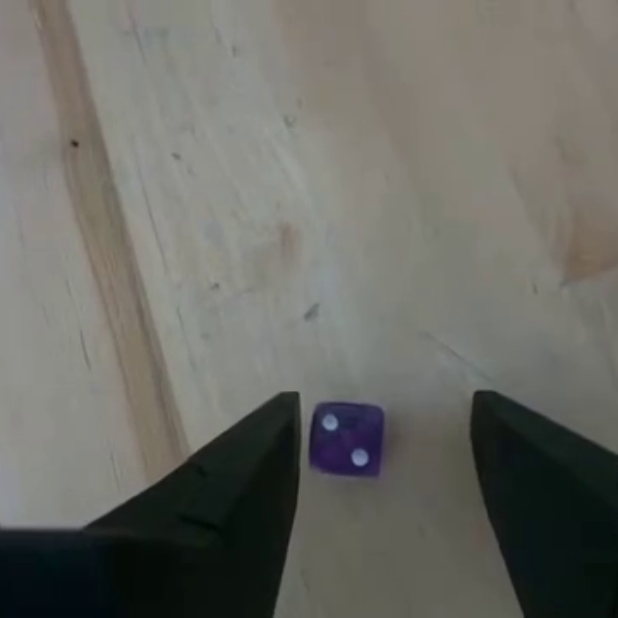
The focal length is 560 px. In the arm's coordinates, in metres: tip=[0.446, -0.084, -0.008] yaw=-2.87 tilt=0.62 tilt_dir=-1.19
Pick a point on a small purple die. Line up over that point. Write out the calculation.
Small purple die: at (347, 440)
Where the gripper would land: (391, 414)
Gap right in the image ≈ -0.008 m
Gap up in the image ≈ -0.006 m
Image right, in the arm's axes = (cos(yaw), sin(yaw)) = (cos(-2.87), sin(-2.87)) = (-0.963, -0.268)
Image up, in the arm's axes = (-sin(yaw), cos(yaw)) = (0.268, -0.963)
Move = gap right × image right + gap up × image up = -0.008 × (-0.963, -0.268) + (-0.006) × (0.268, -0.963) = (0.006, 0.008) m
Target = tip + move = (0.446, -0.084) + (0.006, 0.008) = (0.452, -0.076) m
Distance to move = √(0.006² + 0.008²) = 0.010 m
Lined up to begin with (within 0.02 m)? 0.010 < 0.02, so yes
